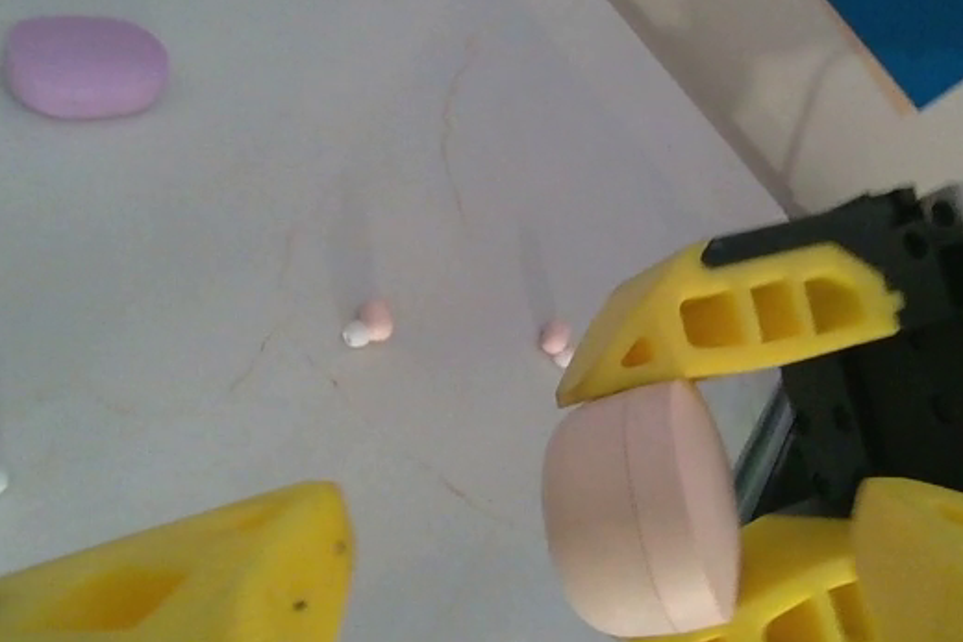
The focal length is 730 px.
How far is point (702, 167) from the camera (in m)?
0.62
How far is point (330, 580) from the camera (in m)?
0.08
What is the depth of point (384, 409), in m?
0.34
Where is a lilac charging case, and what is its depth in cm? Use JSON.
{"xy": [73, 67], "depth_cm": 29.8}
